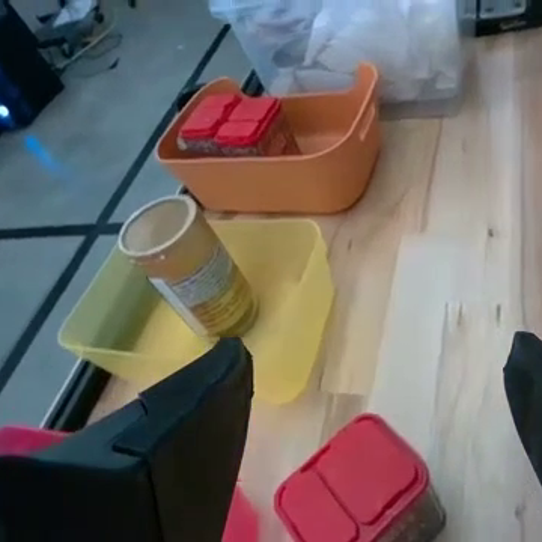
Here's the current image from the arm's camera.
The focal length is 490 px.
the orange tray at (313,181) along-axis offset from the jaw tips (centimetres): 33.3
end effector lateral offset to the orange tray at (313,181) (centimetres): left 2.8
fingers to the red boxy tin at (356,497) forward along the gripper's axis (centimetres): 7.6
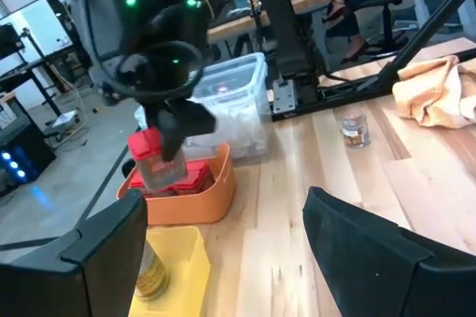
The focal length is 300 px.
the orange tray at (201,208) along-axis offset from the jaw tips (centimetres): 35.0
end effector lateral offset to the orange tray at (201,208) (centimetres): left 0.5
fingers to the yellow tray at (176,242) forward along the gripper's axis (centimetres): 29.2
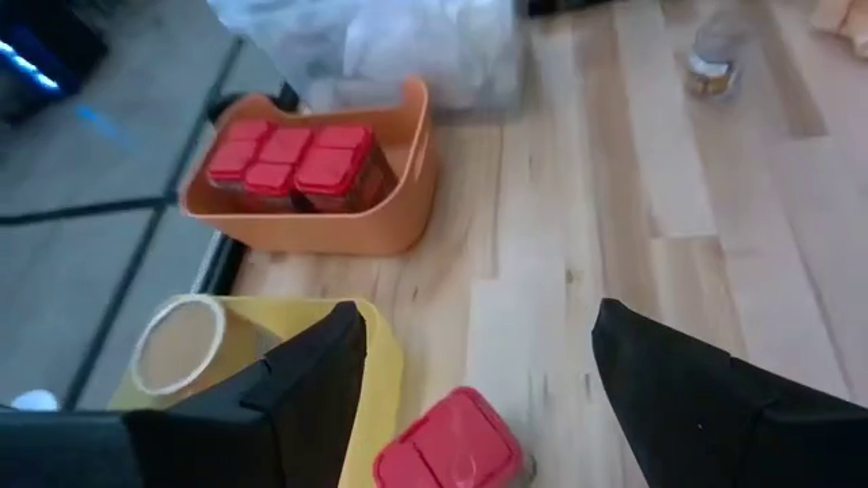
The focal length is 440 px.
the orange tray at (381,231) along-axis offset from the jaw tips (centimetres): 23.1
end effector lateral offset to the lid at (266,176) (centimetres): left 14.6
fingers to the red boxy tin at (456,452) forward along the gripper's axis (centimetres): 6.6
